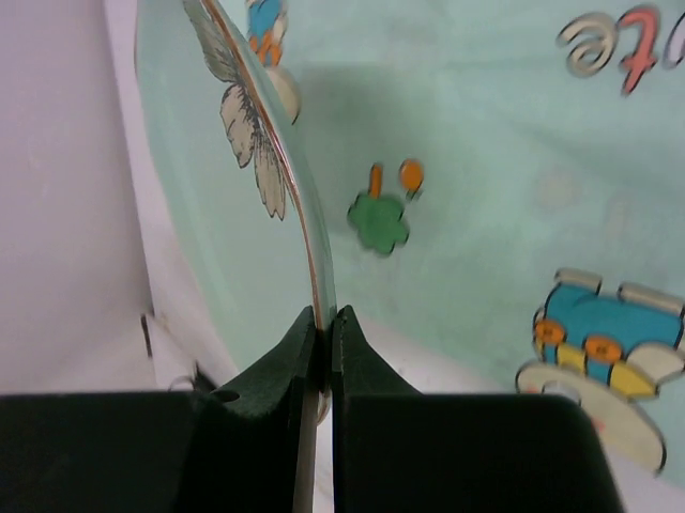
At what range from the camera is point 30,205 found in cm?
59.1

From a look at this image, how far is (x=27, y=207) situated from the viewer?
0.59 metres

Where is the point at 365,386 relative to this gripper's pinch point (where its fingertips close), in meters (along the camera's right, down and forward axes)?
(0.009, 0.004, -0.070)

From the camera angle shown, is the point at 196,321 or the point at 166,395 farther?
the point at 196,321

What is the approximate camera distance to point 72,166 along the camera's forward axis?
60.8cm

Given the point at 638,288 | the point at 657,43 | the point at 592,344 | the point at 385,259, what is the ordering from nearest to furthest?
the point at 657,43
the point at 638,288
the point at 592,344
the point at 385,259

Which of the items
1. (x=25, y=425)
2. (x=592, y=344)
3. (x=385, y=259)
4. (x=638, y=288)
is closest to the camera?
(x=25, y=425)

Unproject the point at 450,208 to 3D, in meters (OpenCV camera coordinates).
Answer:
(0.060, -0.029, 0.241)

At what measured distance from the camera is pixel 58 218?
24.39 inches

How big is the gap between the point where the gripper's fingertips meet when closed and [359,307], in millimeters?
179

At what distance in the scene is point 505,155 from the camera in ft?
0.68

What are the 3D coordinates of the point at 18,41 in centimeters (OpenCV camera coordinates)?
(-40.8, -27.4, 52.4)

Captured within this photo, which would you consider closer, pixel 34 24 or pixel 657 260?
pixel 657 260

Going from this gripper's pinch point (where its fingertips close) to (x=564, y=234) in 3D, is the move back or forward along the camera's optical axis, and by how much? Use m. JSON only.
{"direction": "forward", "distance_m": 0.049}

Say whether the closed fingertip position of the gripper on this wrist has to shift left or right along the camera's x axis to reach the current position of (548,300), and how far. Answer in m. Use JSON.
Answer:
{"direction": "right", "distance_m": 0.109}

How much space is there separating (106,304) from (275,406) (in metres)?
0.76

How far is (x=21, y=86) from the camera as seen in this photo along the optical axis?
54.0cm

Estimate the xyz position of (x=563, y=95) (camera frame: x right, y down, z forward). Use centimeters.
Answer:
(9.6, -7.2, 18.3)

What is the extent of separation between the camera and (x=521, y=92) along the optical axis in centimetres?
19.5

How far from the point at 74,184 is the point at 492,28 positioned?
0.63m

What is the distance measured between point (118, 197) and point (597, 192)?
0.68 meters

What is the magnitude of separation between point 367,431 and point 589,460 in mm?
16

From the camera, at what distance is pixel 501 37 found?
0.20 m

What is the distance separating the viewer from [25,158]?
0.57m

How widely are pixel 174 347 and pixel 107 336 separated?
0.444 ft

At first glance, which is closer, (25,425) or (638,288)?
(25,425)

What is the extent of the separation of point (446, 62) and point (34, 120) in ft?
1.93
